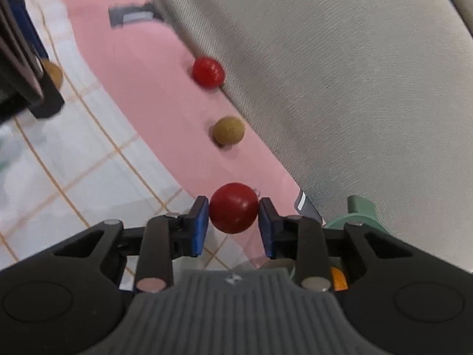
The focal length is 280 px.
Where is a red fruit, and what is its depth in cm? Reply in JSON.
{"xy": [233, 203], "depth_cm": 13.5}
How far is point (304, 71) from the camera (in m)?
0.263
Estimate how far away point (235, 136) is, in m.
0.231
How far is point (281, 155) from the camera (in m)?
0.290
